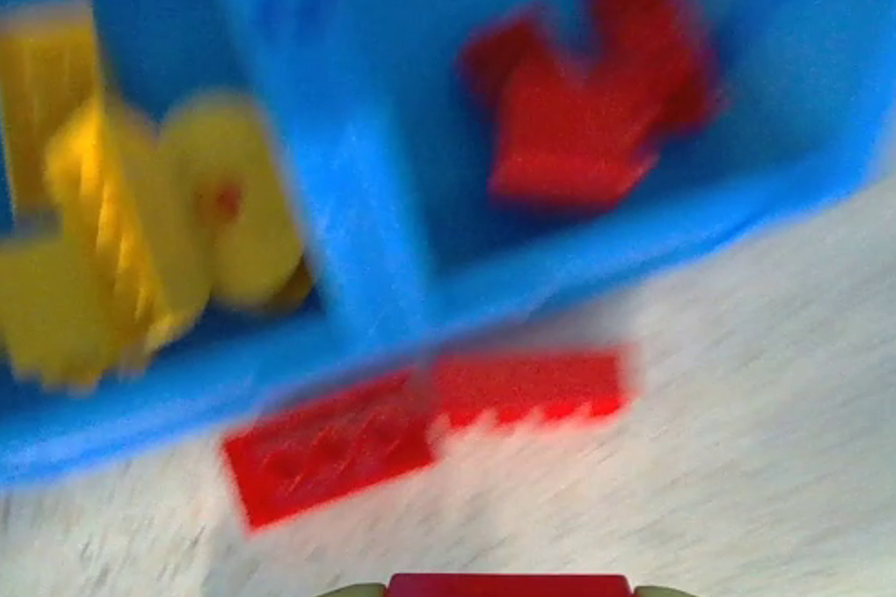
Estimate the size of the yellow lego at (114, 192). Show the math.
Actual size ≈ 6.8 cm
Edge pixels: (77, 111), (178, 333)
Size in the image = √((178 - 77)² + (333 - 111)²) = 244 px
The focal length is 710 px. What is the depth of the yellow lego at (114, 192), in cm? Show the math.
Distance from the camera = focal length × actual size / size in the image = 710 × 6.8 / 244 = 19.8 cm
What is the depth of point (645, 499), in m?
0.25
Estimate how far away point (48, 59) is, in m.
0.22
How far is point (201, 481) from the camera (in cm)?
23.8
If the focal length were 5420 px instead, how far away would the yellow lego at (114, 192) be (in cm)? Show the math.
Distance from the camera = focal length × actual size / size in the image = 5420 × 6.8 / 244 = 151.0 cm
